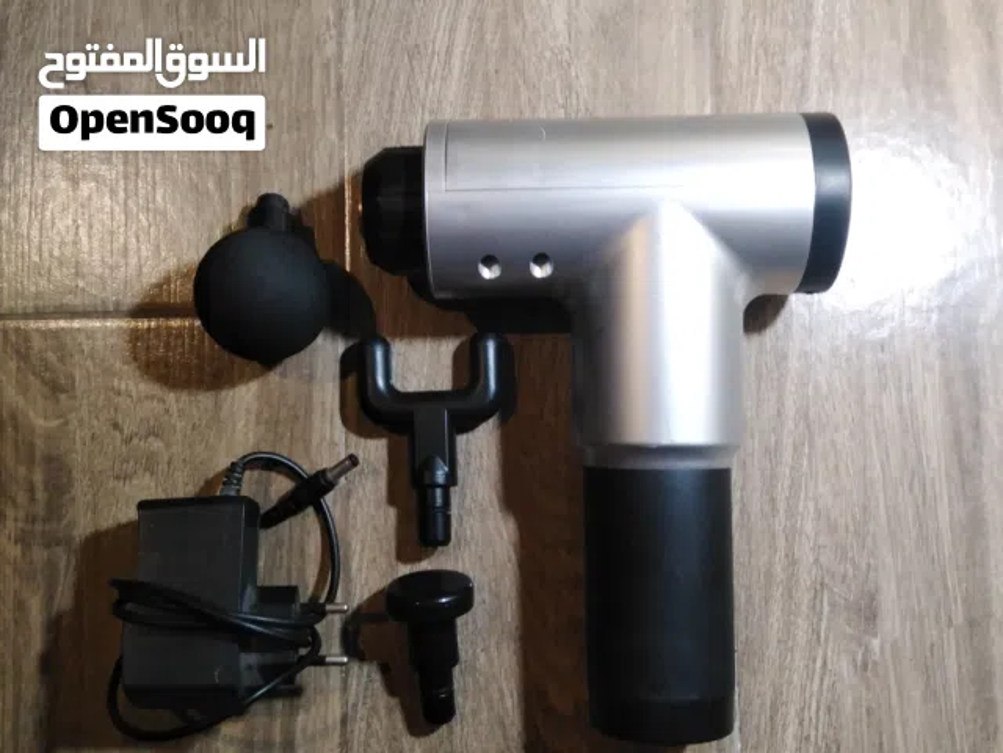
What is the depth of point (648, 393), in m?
0.33
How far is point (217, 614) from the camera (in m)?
0.35
